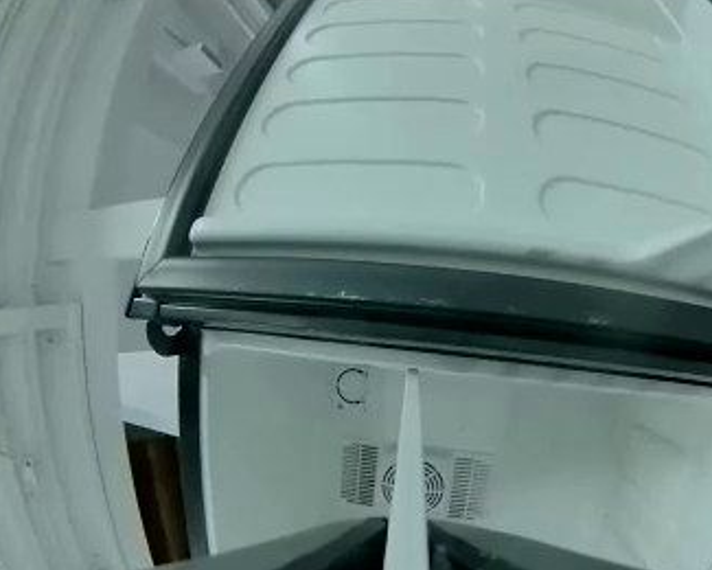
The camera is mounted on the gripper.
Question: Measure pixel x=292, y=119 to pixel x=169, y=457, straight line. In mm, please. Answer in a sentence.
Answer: The Euclidean distance from pixel x=292, y=119 to pixel x=169, y=457 measures 2458 millimeters.

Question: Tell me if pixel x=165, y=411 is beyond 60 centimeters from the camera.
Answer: Yes.

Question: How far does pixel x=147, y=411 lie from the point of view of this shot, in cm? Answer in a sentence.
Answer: In this image, the depth of pixel x=147, y=411 is roughly 153.9 centimeters.

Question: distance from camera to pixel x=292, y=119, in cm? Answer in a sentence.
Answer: Looking through the camera, pixel x=292, y=119 is about 22.8 centimeters away.

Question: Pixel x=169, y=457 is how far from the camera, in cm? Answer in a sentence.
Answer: Pixel x=169, y=457 appears at a camera distance of 194.1 centimeters.

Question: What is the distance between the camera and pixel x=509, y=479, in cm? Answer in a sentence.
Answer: The distance between the lens and pixel x=509, y=479 is 35.7 centimeters.

